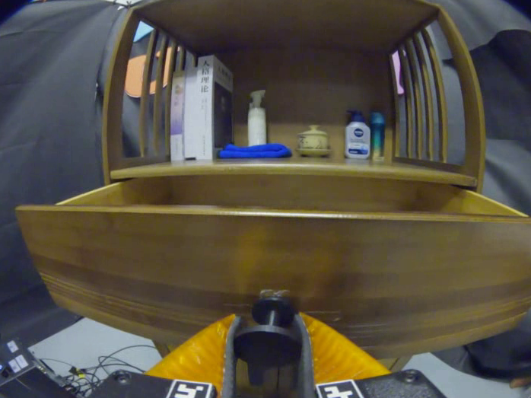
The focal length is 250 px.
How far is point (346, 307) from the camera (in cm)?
14.0
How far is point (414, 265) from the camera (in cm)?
12.7
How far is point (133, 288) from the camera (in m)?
0.151
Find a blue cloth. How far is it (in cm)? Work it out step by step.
Pixel: (270, 150)
Endpoints: (220, 151), (290, 151)
Size in pixels = 290 - 220 = 70 px
Real size ~ 14.3 cm
Distance = focal length * real size / size in pixels = 250 * 14.3 / 70 = 51.1 cm
